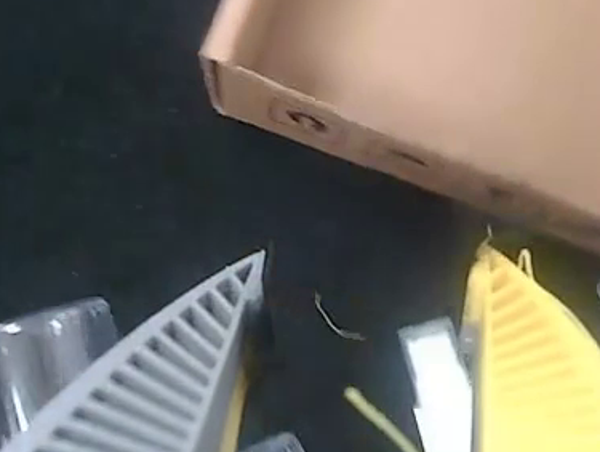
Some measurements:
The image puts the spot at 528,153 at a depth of 25.9 centimeters.
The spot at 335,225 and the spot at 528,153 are 7.6 centimeters apart.
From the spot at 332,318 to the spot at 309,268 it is 1.8 centimeters.
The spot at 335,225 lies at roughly 25.2 centimeters from the camera.
